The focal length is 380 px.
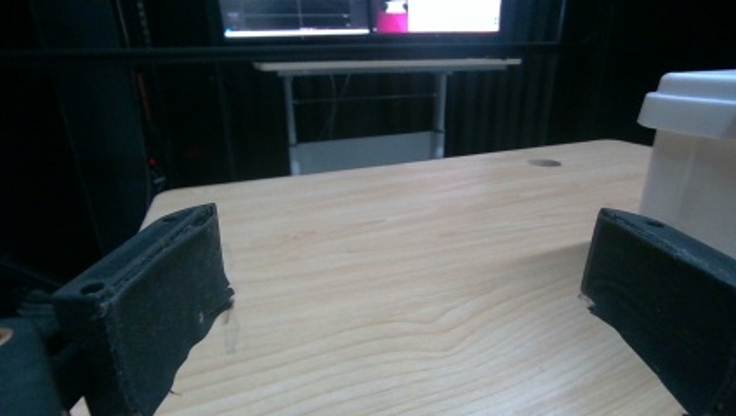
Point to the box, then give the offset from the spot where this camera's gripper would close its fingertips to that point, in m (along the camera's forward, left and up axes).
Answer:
(693, 156), offset (0.099, -0.176, 0.037)

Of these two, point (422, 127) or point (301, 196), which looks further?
point (422, 127)

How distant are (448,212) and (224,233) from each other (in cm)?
23.3

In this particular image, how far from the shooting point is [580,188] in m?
0.478

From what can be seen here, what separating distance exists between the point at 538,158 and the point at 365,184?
1.017 ft

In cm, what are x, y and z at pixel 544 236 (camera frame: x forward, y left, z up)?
(35.0, -16.4, -2.6)

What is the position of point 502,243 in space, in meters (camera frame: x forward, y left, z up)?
(0.340, -0.121, -0.032)

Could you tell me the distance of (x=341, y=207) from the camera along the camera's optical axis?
0.430 meters

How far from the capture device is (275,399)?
0.187 meters

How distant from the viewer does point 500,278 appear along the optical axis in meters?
0.285

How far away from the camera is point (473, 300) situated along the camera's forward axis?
25.9 centimetres

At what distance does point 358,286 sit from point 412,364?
0.278ft

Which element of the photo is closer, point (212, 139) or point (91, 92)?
point (91, 92)

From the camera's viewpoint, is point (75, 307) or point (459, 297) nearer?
point (75, 307)

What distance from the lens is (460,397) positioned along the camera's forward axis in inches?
7.30

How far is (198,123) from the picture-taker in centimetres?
175.0

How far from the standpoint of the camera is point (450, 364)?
20.6cm

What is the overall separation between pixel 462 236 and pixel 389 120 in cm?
177.2
